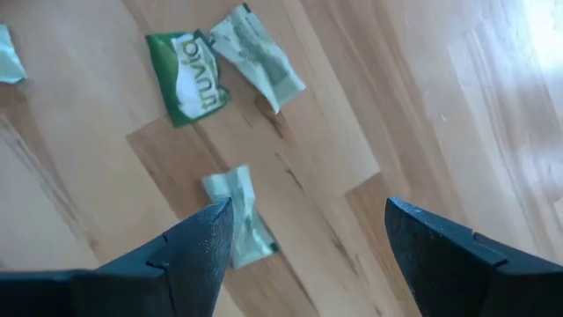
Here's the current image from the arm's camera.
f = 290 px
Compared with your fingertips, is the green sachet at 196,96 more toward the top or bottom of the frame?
top
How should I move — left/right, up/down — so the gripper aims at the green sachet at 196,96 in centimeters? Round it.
6 cm to the left; 3 cm up
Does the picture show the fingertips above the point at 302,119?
no
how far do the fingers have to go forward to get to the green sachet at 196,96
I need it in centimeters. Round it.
7 cm
